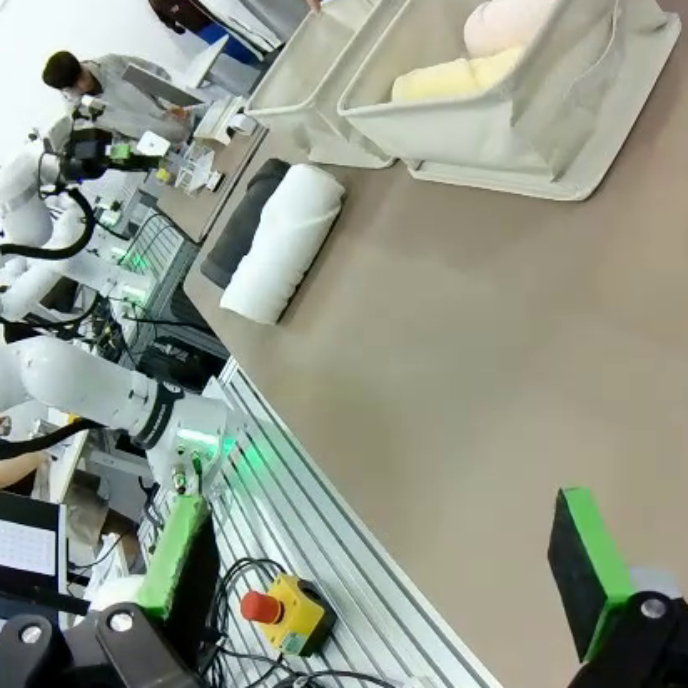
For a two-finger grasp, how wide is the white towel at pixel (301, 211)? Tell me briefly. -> About 0.083m across.
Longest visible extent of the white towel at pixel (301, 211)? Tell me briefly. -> About 0.207m, I think.
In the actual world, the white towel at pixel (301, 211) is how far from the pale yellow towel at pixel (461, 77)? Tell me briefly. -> 0.276m
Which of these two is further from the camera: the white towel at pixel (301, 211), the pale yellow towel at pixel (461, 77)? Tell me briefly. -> The white towel.
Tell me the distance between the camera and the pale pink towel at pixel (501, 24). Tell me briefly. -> Close to 0.499m.
